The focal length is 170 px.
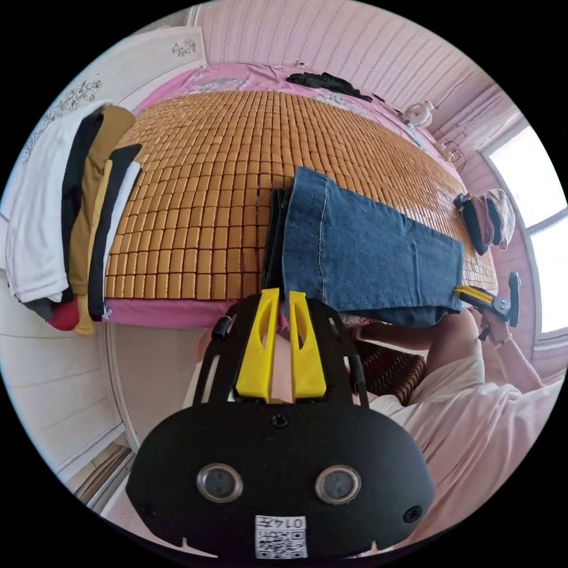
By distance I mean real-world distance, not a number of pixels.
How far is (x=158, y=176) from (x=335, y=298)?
1.436 feet

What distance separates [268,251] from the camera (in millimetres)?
255

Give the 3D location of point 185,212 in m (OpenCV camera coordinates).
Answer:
(-0.178, -0.137, 0.247)

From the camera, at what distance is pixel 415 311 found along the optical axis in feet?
1.018

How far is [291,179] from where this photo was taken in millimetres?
297

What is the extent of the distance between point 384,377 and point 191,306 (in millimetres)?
494

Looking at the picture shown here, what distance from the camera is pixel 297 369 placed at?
0.224 feet

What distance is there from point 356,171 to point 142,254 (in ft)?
1.733

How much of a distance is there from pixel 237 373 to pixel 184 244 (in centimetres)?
25.3

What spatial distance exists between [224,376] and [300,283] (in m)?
0.190

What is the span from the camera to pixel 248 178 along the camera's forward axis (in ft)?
0.915

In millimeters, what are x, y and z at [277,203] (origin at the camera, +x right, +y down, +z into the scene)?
(-13, -151, 268)

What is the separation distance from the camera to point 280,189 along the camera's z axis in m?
0.272

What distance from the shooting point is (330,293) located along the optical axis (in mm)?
250

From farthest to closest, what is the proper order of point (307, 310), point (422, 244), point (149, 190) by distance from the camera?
point (422, 244) → point (149, 190) → point (307, 310)

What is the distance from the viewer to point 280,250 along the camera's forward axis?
247 mm

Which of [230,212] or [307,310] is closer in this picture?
[307,310]

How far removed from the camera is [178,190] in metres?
0.250

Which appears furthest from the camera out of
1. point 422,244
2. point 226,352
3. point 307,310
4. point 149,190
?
point 422,244

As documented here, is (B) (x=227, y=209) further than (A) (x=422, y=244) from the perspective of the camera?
No

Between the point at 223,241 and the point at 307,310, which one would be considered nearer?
the point at 307,310

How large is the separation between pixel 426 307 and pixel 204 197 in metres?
0.541

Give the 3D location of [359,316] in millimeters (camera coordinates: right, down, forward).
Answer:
(137, 50, 287)
